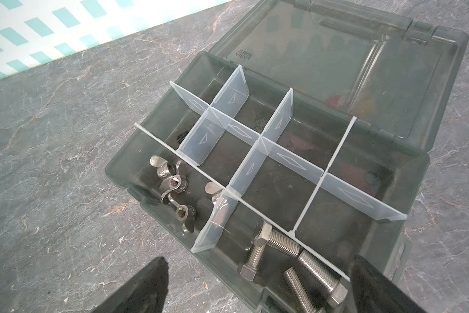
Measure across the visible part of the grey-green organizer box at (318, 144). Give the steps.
True size: about 40.4 cm
Edge pixels: (206, 266), (428, 25)
Apparent size = sqrt((428 - 206)^2 + (266 - 25)^2) = 328 px
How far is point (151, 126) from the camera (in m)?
0.251
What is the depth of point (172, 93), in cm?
25.6
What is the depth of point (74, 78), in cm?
36.8
